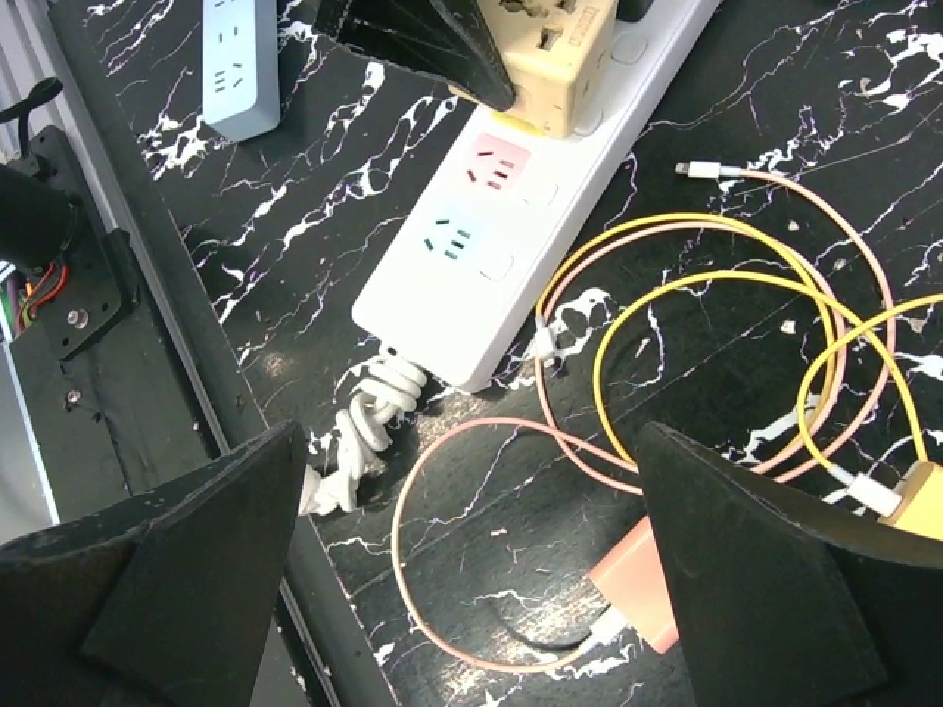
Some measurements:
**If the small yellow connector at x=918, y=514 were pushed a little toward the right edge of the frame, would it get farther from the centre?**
Yes

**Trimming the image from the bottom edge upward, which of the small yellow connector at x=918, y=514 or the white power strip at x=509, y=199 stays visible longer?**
The white power strip

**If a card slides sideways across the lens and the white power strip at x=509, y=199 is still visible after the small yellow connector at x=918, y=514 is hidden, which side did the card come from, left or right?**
Right

